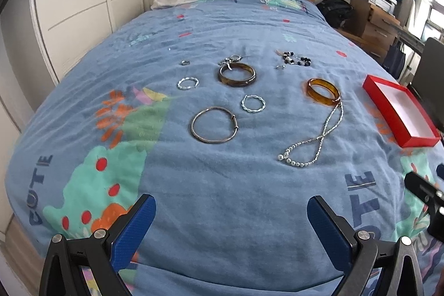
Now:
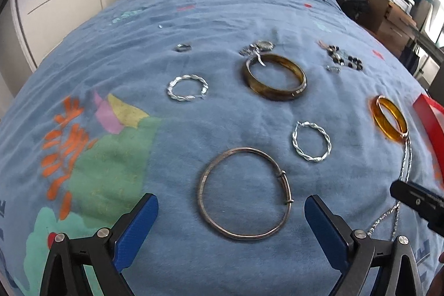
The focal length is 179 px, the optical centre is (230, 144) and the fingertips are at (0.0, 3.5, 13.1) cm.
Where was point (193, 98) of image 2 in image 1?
[191, 87]
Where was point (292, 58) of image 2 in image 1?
[251, 64]
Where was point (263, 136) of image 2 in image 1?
[225, 102]
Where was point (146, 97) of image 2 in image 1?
[166, 88]
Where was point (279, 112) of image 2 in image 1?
[236, 91]
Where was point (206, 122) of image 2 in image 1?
[196, 96]
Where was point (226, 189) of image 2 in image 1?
[204, 123]
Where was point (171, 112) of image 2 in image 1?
[179, 94]
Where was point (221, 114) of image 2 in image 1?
[204, 93]
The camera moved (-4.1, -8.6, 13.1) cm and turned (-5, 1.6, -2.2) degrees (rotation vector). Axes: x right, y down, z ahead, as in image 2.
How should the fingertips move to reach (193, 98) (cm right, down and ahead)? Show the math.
In image 1: (191, 87)
Lens distortion: too large to triangulate
Depth ≈ 15.8 cm
Right of the camera ≈ -3.4 cm
Down from the camera ≈ -4.2 cm
From the fingertips = (right, down, depth) - fingertips = (-3.4, -4.2, 15.8) - (0.0, 3.5, 13.1) = (-3.4, -7.7, 2.7) cm
Between the fingers? no
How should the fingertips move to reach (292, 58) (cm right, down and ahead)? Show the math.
In image 1: (251, 64)
Lens distortion: too large to triangulate
Depth ≈ 20.8 cm
Right of the camera ≈ 8.3 cm
Down from the camera ≈ -11.4 cm
From the fingertips = (right, down, depth) - fingertips = (8.3, -11.4, 20.8) - (0.0, 3.5, 13.1) = (8.3, -14.9, 7.7) cm
Between the fingers? no
